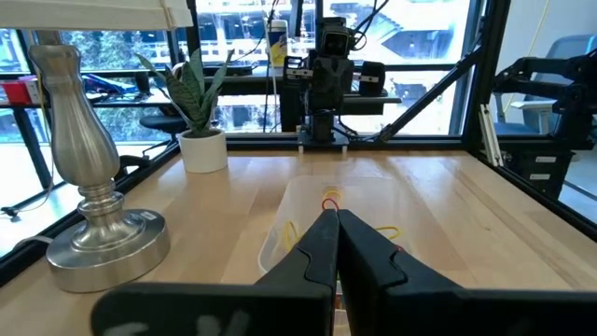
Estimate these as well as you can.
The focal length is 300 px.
depth of pixel x=3, y=122 (m)	3.15
nearer to lens (pixel x=224, y=250 / pixel x=0, y=220)	pixel x=224, y=250
pixel x=41, y=145 vs pixel x=254, y=259 closest	pixel x=254, y=259
